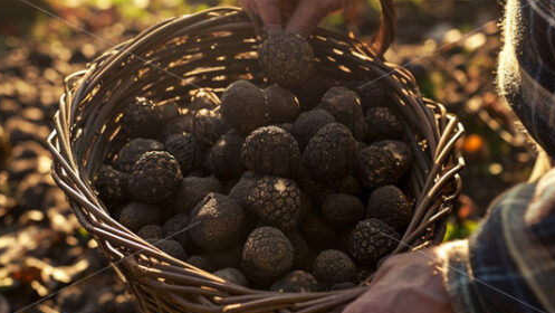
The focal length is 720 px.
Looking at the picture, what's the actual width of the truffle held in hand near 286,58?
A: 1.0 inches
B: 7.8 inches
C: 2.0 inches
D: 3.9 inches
C: 2.0 inches
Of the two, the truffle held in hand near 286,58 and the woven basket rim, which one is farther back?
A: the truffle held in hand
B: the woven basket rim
A: the truffle held in hand
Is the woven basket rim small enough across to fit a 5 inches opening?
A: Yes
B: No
B: No
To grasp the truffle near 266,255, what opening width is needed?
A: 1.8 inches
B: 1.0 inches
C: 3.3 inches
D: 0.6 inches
A: 1.8 inches
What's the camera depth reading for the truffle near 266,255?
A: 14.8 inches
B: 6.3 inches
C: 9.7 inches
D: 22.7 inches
D: 22.7 inches
